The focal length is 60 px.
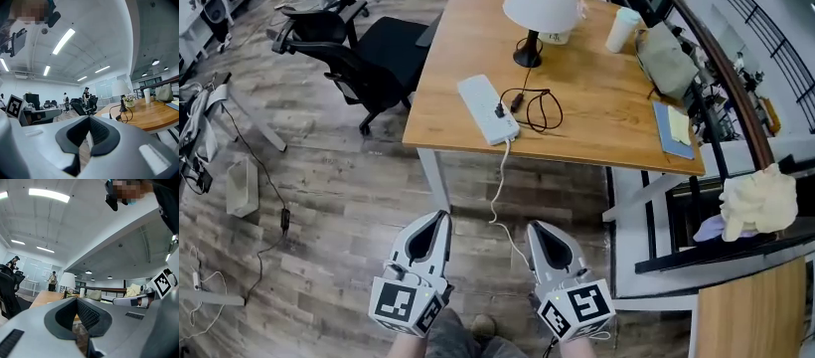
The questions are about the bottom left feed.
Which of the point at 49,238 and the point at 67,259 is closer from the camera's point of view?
the point at 49,238

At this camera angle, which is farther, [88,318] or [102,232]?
[102,232]

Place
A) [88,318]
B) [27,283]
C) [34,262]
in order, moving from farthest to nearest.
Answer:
1. [34,262]
2. [27,283]
3. [88,318]

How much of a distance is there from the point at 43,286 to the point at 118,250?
549.4cm

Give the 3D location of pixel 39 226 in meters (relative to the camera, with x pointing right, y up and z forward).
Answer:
(-2.648, 2.475, 1.899)

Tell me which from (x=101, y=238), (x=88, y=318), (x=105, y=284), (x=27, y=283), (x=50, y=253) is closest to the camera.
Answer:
(x=88, y=318)

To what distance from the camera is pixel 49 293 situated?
75.7 cm

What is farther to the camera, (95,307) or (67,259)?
(67,259)

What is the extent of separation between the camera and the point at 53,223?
2.009 meters

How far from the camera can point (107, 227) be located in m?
1.475

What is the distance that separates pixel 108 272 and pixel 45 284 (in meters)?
6.121

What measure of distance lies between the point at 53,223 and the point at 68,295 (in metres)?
3.352

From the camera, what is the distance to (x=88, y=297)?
0.958 meters

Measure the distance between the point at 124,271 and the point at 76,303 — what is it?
242.24 inches

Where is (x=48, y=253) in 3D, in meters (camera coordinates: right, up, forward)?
(-3.326, 1.331, 3.768)

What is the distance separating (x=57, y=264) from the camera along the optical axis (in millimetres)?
4131

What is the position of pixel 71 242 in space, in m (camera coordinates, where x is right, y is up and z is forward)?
(-1.139, 1.787, 3.395)

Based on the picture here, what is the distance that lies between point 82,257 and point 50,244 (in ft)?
9.991

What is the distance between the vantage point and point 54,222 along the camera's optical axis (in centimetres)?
200.3

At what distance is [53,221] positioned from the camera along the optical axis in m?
1.935

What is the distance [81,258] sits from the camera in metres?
2.426

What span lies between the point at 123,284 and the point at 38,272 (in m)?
8.500

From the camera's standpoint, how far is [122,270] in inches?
205.83
